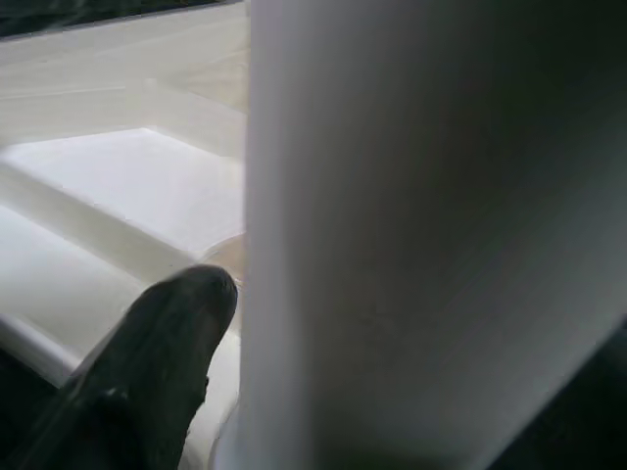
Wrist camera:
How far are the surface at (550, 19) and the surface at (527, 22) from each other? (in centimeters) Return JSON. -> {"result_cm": 0.4}
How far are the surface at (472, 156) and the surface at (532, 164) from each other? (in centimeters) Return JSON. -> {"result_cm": 1.3}
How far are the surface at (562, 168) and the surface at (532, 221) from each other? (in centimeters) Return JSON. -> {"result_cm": 1.3}
